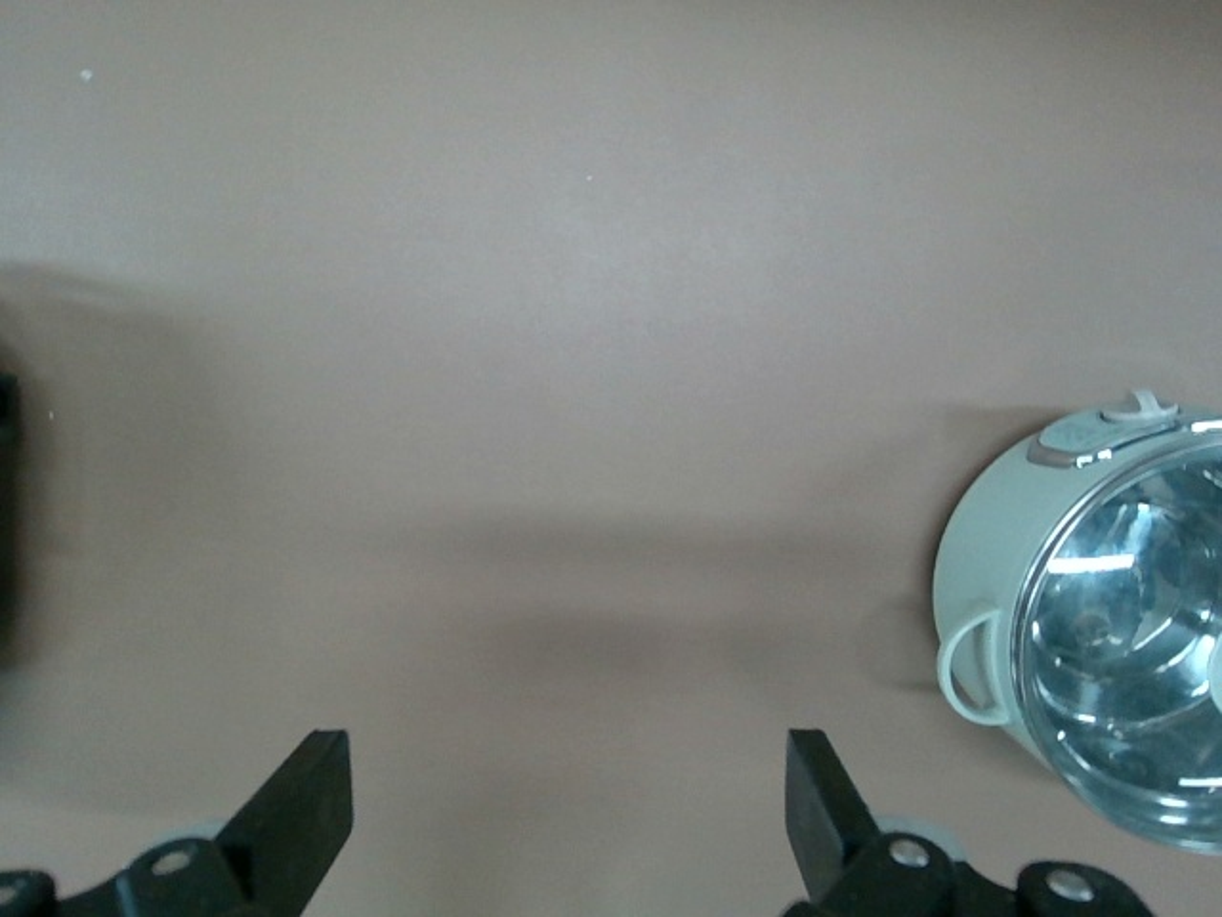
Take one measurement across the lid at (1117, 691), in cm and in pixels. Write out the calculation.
Real size: about 20.7 cm
Opposite edges: (1117, 476), (1117, 822)
Apparent size = 822 - 476 = 346 px
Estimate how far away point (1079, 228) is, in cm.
50.9
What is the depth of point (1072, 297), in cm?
51.5
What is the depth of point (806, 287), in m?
0.519
